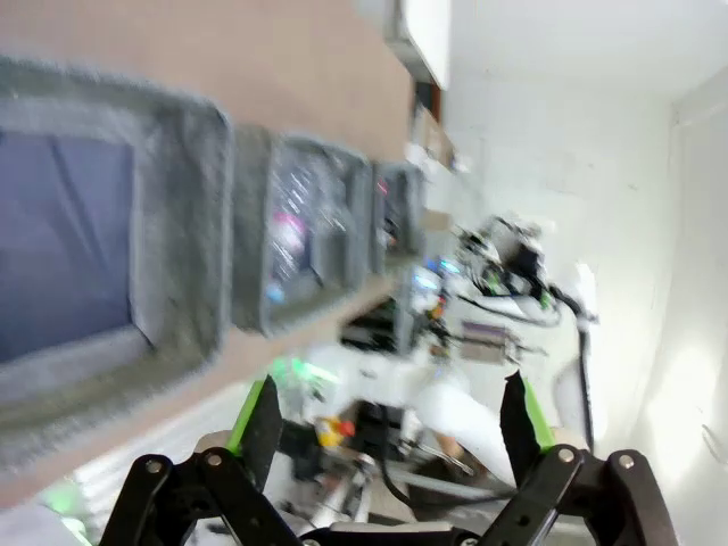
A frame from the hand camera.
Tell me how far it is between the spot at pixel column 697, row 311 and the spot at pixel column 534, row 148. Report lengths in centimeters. 191.1 centimeters
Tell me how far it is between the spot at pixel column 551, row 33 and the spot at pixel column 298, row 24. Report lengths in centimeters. 264.4 centimeters
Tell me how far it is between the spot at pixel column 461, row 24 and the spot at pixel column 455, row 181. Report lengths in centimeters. 118.3 centimeters
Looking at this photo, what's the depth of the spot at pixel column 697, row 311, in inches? 88.9 inches
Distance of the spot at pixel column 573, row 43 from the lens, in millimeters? 2374 millimeters
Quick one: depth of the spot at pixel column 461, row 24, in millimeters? 2512 millimeters
